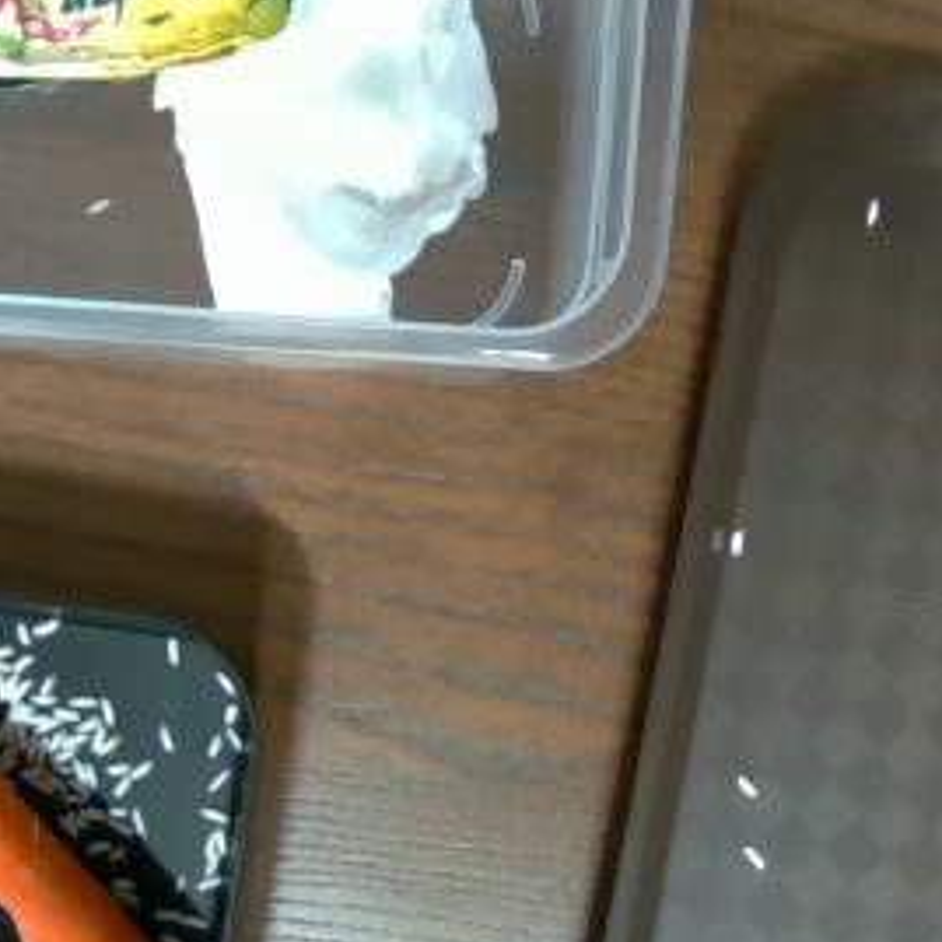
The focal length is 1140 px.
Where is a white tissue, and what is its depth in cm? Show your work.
Pixel: (334, 124)
Edges: (176, 117), (495, 117)
Apparent span = 495 - 176 = 319 px
Actual span ≈ 7.0 cm
Distance = focal length · actual span / apparent span = 1140 · 7.0 / 319 = 25.0 cm
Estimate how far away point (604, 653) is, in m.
0.281
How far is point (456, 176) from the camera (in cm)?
25.7
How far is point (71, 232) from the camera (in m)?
0.265
